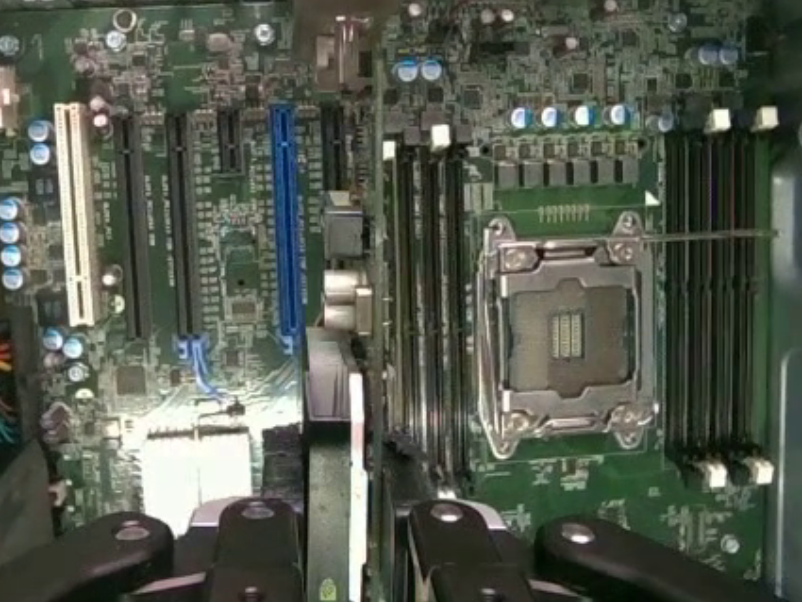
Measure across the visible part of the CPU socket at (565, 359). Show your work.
Real span ~ 8.3 cm
Edges: (561, 239), (569, 433)
Span in the image = sqrt((569 - 561)**2 + (433 - 239)**2) = 194 px
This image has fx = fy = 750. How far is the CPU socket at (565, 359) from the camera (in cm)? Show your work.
Depth = focal length * real span / span in the image = 750 * 8.3 / 194 = 32.1 cm
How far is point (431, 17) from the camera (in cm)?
29.8
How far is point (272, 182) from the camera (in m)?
0.299
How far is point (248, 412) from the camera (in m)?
0.306
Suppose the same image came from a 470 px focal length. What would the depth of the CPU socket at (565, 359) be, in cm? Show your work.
Depth = focal length * real span / span in the image = 470 * 8.3 / 194 = 20.1 cm
